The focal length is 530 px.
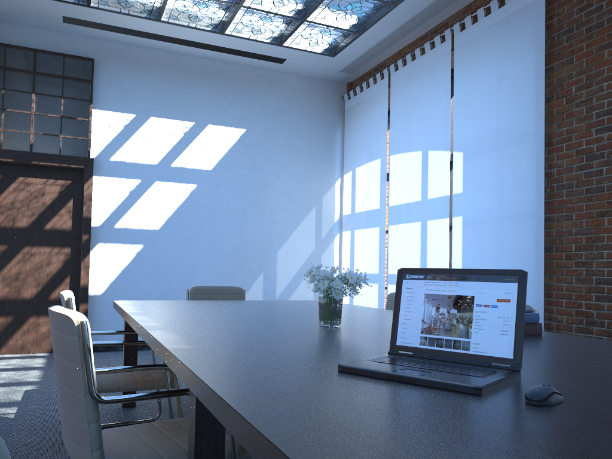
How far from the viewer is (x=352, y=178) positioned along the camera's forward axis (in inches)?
307

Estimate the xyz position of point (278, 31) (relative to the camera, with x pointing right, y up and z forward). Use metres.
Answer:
(-0.33, 2.69, 6.51)

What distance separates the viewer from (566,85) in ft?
14.8

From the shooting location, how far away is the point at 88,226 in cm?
660

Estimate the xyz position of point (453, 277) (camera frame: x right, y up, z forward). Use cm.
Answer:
(43, -8, 153)

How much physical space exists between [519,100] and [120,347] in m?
5.42

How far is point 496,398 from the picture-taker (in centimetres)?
114

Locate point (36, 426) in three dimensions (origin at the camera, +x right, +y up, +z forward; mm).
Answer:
(-1798, -1174, 3536)

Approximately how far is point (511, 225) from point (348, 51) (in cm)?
347

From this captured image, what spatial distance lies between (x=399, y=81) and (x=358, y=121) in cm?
108

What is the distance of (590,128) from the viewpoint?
14.0 feet

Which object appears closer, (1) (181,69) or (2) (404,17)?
(2) (404,17)

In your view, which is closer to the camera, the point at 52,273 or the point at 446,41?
the point at 446,41

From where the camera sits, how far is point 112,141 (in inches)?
269

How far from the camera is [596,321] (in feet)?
13.6

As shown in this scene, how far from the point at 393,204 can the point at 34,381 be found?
445 cm

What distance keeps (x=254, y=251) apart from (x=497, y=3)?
428cm

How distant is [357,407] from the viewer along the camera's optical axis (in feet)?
3.38

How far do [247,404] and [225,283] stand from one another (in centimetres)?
641

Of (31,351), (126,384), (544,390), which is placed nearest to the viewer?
(544,390)

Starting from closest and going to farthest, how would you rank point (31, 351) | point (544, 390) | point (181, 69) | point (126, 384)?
point (544, 390)
point (126, 384)
point (31, 351)
point (181, 69)

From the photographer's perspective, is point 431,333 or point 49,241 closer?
point 431,333

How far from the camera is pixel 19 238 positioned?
642 cm
